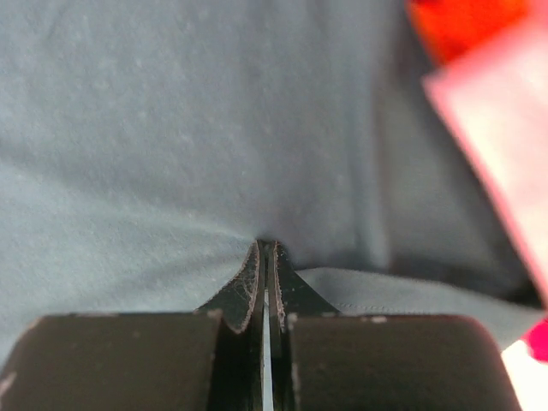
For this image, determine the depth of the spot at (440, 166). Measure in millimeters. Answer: roughly 130 mm
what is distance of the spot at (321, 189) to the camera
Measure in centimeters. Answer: roughly 14 cm
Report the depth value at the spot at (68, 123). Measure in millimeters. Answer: roughly 142 mm
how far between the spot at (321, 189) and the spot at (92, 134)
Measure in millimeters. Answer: roughly 100 mm
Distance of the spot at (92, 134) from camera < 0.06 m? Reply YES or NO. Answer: NO
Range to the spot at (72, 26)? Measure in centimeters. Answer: roughly 13 cm
